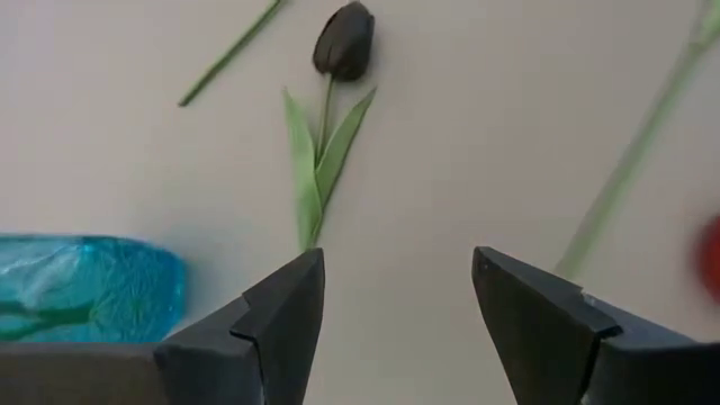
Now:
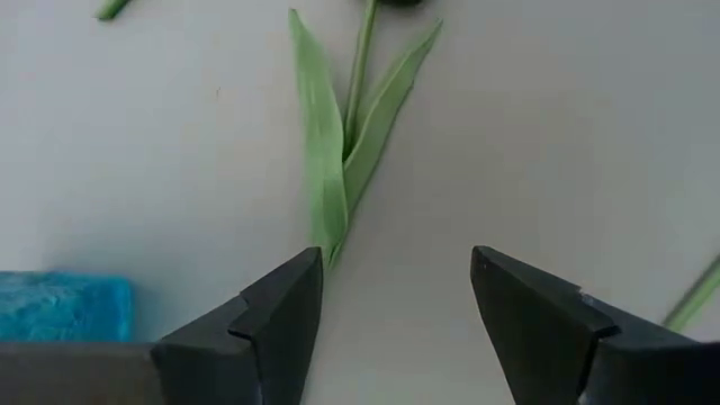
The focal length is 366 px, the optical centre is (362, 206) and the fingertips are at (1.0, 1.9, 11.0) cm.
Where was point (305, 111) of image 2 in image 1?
[291, 143]
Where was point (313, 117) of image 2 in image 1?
[295, 147]
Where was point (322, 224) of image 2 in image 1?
[303, 208]
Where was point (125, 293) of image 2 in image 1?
[179, 259]
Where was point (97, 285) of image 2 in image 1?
[159, 251]
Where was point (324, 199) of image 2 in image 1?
[304, 192]
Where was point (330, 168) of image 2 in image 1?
[306, 174]
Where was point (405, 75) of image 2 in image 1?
[353, 119]
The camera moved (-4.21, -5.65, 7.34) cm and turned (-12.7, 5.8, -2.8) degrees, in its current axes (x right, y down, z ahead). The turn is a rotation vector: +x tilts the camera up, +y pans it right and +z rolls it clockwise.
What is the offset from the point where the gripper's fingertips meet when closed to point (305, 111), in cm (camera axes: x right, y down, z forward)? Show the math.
Match in image 1: (291, 143)
Lens distortion: small
With the camera's turn undone = (291, 143) rotated by (12.7, -5.8, 2.8) degrees = (251, 47)
Disparity in y = 47 - 111 = -64 px
Pixels from centre = 47 - 206 = -159 px
Depth = (focal length * move down - pixels from centre * move ahead) / disparity = (366 * (-5.65) - (-159) * 7.34) / (-64) = (-2067.9 - (-1167.06)) / (-64) = -900.84 / (-64) = 14.1 cm
Right of the camera = (x - centre x) * depth / focal length = (305 - 362) * 14.1 / 366 = -2.2 cm
Down from the camera = (y - centre y) * depth / focal length = (111 - 206) * 14.1 / 366 = -3.7 cm
From the fingertips = (right, down, depth) - fingertips = (-2.2, -3.7, 14.1) - (1.0, 1.9, 11.0) = (-3.2, -5.6, 3.1) cm
Between the fingers? no
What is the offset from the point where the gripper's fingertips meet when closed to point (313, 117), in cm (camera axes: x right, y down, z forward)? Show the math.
Match in image 1: (295, 147)
Lens distortion: small
With the camera's turn undone = (295, 147) rotated by (12.7, -5.8, 2.8) degrees = (255, 52)
Disparity in y = 52 - 117 = -65 px
Pixels from centre = 52 - 206 = -154 px
Depth = (focal length * move down - pixels from centre * move ahead) / disparity = (366 * (-5.65) - (-154) * 7.34) / (-65) = (-2067.9 - (-1130.36)) / (-65) = -937.54 / (-65) = 14.4 cm
Right of the camera = (x - centre x) * depth / focal length = (313 - 362) * 14.4 / 366 = -1.9 cm
Down from the camera = (y - centre y) * depth / focal length = (117 - 206) * 14.4 / 366 = -3.5 cm
From the fingertips = (right, down, depth) - fingertips = (-1.9, -3.5, 14.4) - (1.0, 1.9, 11.0) = (-2.9, -5.4, 3.4) cm
Between the fingers? no
